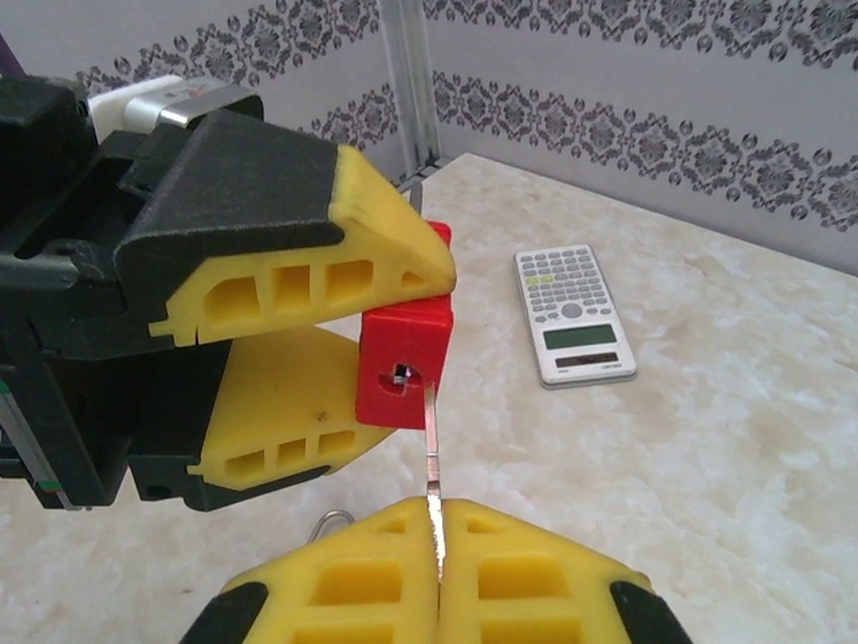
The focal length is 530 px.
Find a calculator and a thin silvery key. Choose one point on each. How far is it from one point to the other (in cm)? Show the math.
Calculator: pixel (582, 348), depth ≈ 44.8 cm
Thin silvery key: pixel (439, 515), depth ≈ 8.1 cm
Difference across the image ≈ 12.9 cm
Depth difference = 44.8 − 8.1 = 36.7 cm
Straight-line distance = √(difference across the image² + depth difference²) = √(12.9² + 36.7²) = 38.9 cm
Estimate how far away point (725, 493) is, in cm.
35.8
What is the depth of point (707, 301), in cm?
48.3
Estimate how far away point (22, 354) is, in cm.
9.1
